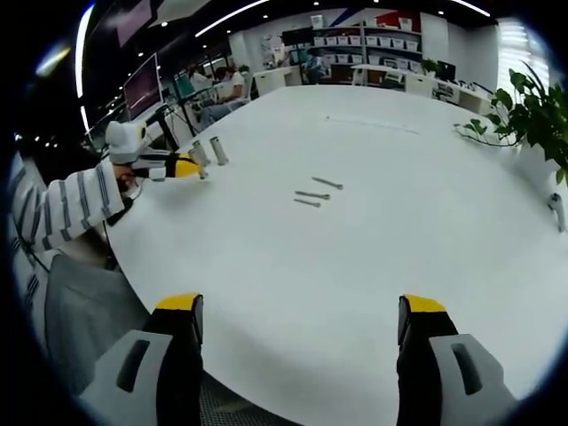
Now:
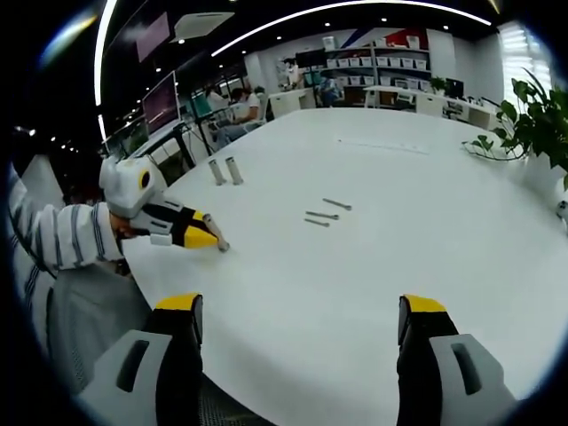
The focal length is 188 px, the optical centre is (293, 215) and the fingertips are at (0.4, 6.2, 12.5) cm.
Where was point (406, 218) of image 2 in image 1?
[398, 200]
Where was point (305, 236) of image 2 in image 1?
[295, 217]
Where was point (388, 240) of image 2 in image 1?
[381, 222]
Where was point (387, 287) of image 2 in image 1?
[381, 273]
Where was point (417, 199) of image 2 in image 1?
[409, 180]
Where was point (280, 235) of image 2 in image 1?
[269, 217]
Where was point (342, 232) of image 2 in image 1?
[332, 213]
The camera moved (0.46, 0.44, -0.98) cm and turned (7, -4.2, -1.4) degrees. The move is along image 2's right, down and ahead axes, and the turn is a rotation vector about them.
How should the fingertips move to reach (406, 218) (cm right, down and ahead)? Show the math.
Match in image 1: (398, 200)
Lens distortion: too large to triangulate
Depth ≈ 24.1 cm
Right of the camera ≈ 16.5 cm
Down from the camera ≈ 0.5 cm
Offset = (right, down, depth) - fingertips = (16.5, 0.5, 24.1) - (0.4, 6.2, 12.5) = (16.1, -5.7, 11.6) cm
Is that point where the fingertips would close? no
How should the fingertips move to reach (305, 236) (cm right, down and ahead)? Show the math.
Match in image 1: (295, 217)
Lens distortion: small
Corrected for the turn = (295, 217) rotated by (-7, 4.2, 1.4) degrees = (309, 240)
Parallax in x = 309 - 305 = 4 px, too small to triangulate
Depth ≈ 25.9 cm
Right of the camera = (x - centre x) × depth / focal length = (305 - 293) × 25.9 / 188 = 1.7 cm
Down from the camera = (y - centre y) × depth / focal length = (236 - 215) × 25.9 / 188 = 2.9 cm
Offset = (right, down, depth) - fingertips = (1.7, 2.9, 25.9) - (0.4, 6.2, 12.5) = (1.3, -3.3, 13.4) cm
Is that point where the fingertips would close? no
